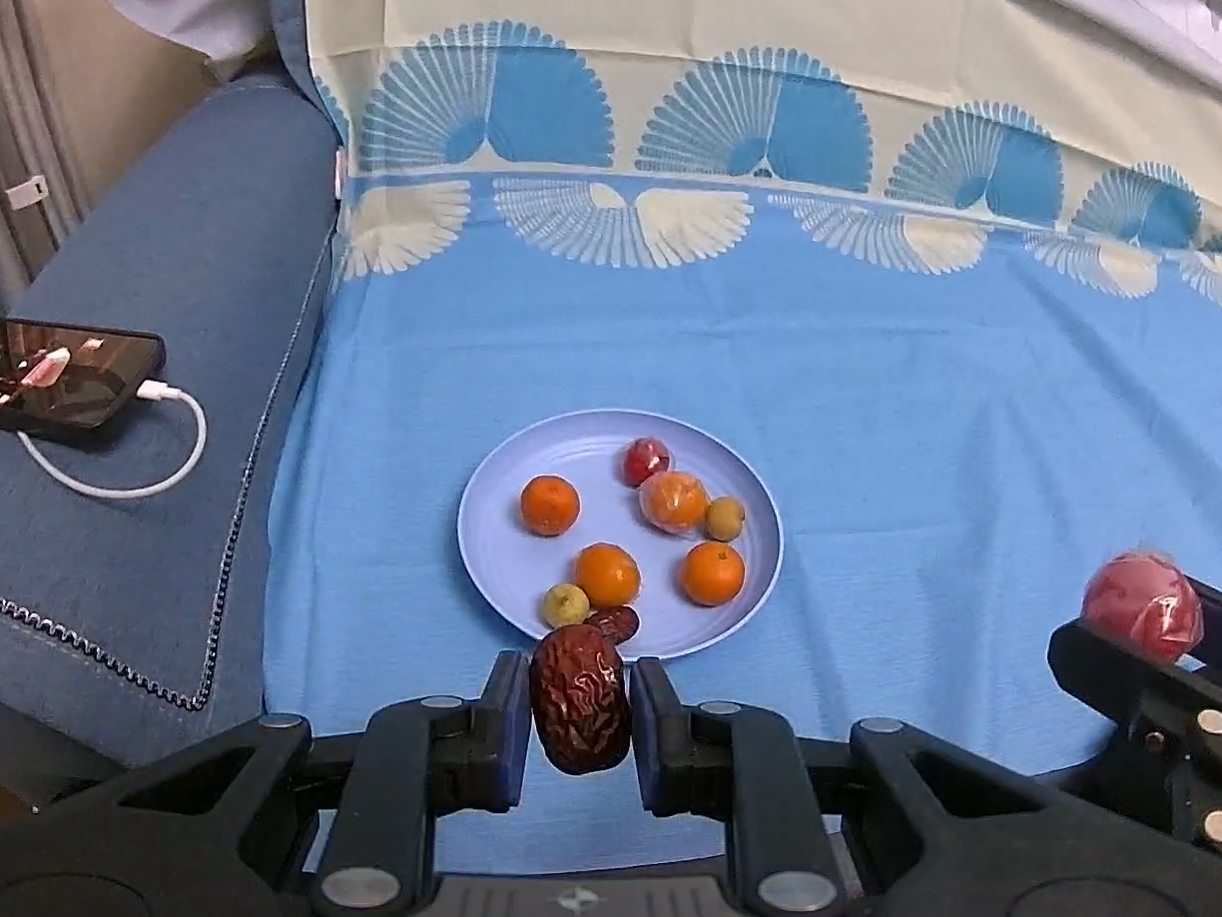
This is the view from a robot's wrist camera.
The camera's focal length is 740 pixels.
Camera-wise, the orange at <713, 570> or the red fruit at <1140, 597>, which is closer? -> The orange at <713, 570> and the red fruit at <1140, 597> differ in depth, and the closer of them is the red fruit.
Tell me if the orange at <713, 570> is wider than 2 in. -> no
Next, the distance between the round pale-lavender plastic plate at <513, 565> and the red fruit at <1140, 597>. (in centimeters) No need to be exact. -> The distance from the round pale-lavender plastic plate at <513, 565> to the red fruit at <1140, 597> is 35 cm.
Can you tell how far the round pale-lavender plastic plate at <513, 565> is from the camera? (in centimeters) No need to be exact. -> Relative to the camera, the round pale-lavender plastic plate at <513, 565> sits at a depth of 44 cm.
